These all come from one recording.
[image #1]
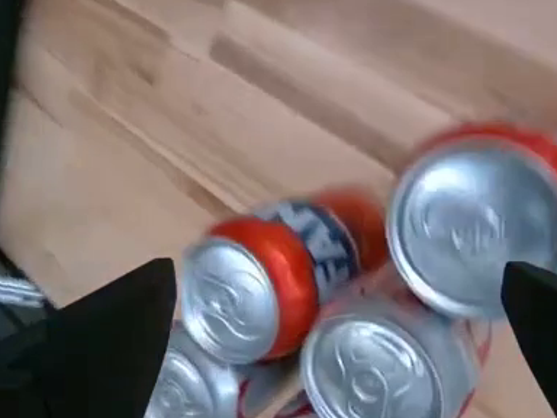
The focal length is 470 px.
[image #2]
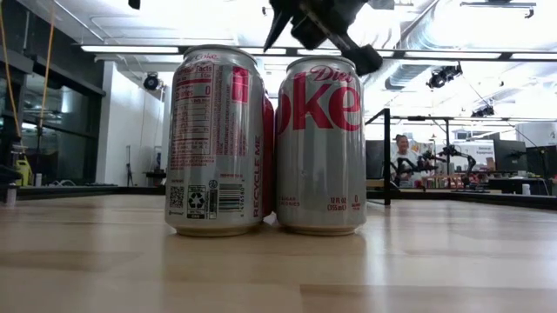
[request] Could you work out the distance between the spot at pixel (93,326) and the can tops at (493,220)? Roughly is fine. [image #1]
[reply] 109 mm
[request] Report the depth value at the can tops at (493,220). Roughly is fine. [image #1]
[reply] 132 mm
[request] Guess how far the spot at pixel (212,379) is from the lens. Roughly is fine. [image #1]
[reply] 218 mm
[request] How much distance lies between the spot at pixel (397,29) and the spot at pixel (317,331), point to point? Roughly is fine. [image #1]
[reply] 174 mm
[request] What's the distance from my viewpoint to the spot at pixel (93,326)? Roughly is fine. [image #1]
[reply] 74 mm
